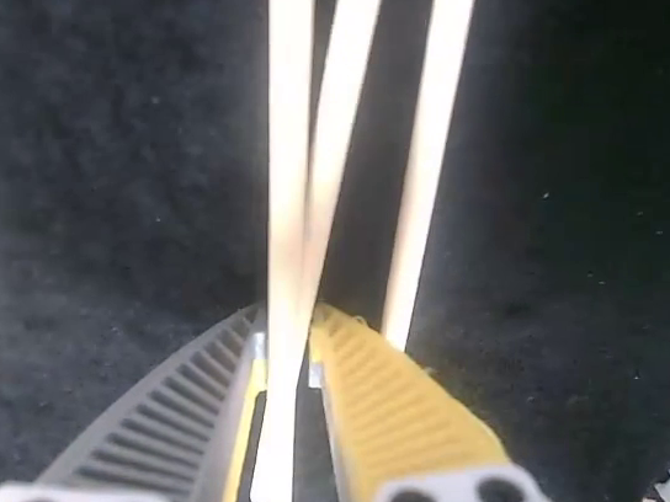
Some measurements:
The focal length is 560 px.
With pixel column 574, row 96 set to zero depth, pixel column 573, row 347 sits at 33 mm.
The distance from pixel column 451, row 343 to the single wooden chopstick seen at column 287, row 129 is 67 mm.
From the lens, the single wooden chopstick seen at column 287, row 129 is about 97 mm away.
Pixel column 451, row 343 sits 134 mm from the camera.
The distance between the lens and pixel column 415, row 219 is 115 mm.
Depth-wise, of pixel column 142, row 316 and pixel column 381, row 25, the nearer is pixel column 381, row 25.
Seen from the camera, pixel column 588, row 31 lies at a depth of 100 mm.
